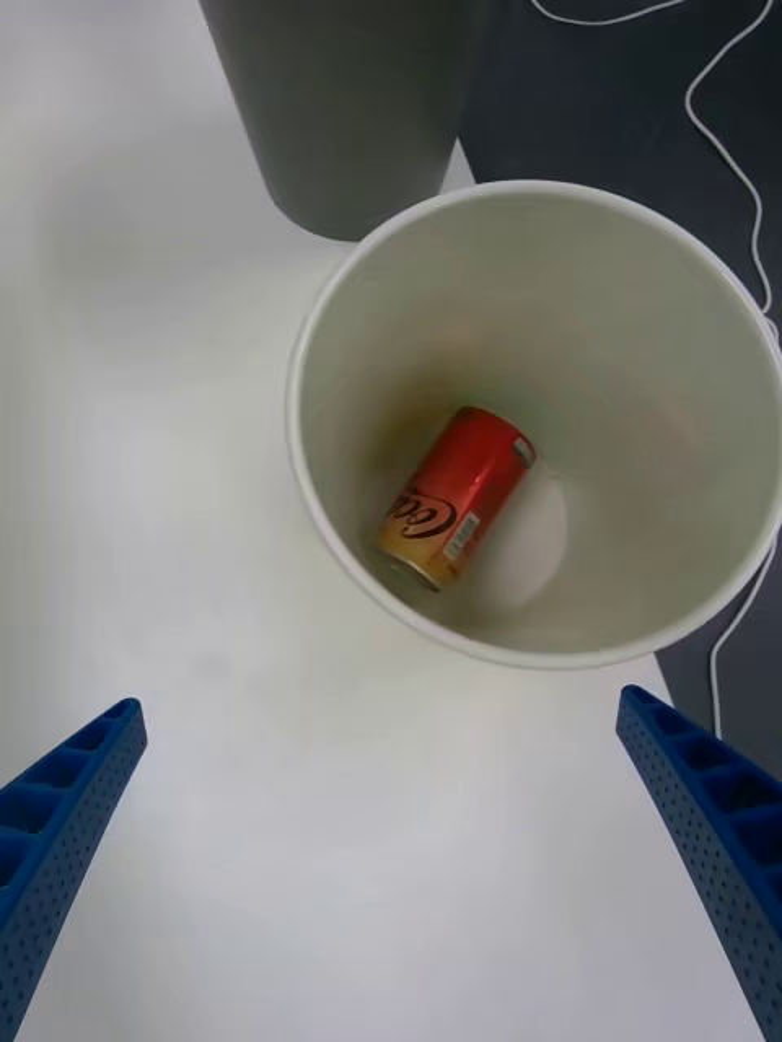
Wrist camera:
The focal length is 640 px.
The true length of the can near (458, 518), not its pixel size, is 12.2 cm.
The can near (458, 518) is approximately 6.3 cm in width.
